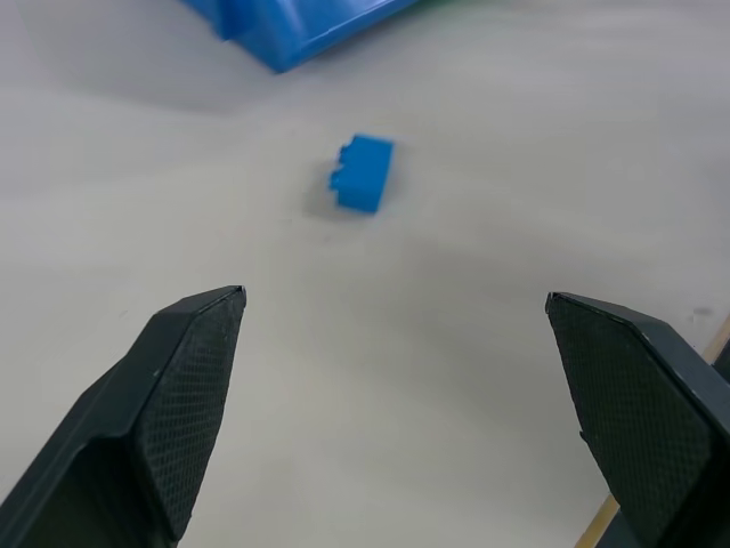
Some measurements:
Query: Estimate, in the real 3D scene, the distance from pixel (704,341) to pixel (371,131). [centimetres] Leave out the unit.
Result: 17.2
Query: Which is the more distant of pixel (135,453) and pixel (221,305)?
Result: pixel (221,305)
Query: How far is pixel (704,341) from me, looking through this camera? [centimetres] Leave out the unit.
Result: 17.8
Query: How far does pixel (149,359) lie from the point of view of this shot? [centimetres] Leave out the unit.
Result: 6.5
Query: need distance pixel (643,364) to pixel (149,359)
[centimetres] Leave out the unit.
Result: 7.4
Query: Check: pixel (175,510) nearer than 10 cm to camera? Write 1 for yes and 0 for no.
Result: 1
